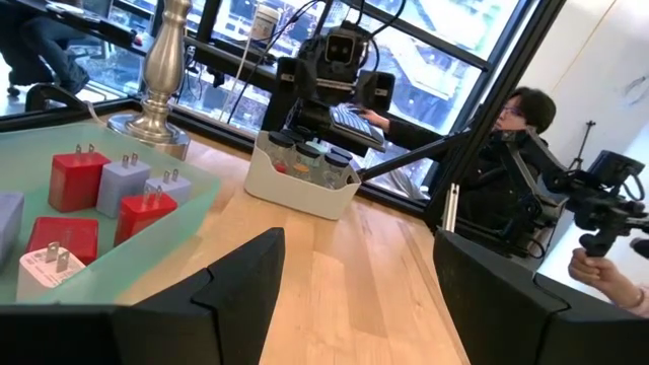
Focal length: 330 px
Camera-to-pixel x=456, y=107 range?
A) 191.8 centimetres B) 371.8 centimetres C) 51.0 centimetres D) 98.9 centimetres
B)

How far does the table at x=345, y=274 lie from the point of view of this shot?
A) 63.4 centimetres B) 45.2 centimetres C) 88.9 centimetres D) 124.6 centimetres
B)

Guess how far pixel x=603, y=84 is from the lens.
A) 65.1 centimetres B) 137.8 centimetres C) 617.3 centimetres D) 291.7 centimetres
D)

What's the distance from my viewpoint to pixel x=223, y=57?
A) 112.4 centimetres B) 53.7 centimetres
A)

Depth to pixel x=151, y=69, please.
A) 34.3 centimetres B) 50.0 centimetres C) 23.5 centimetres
B)

